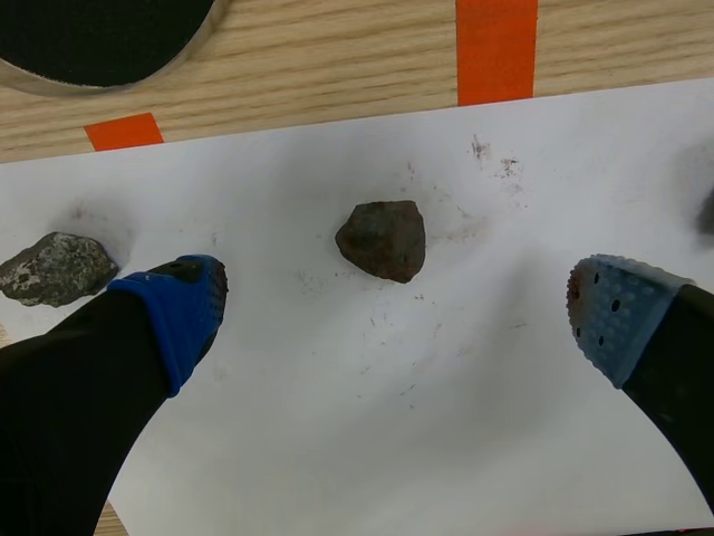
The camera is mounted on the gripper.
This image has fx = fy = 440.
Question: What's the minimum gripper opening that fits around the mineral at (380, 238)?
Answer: approx. 2.6 centimetres

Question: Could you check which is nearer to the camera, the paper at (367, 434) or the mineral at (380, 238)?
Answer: the mineral

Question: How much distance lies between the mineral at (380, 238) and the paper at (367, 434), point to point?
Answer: approx. 9.5 centimetres

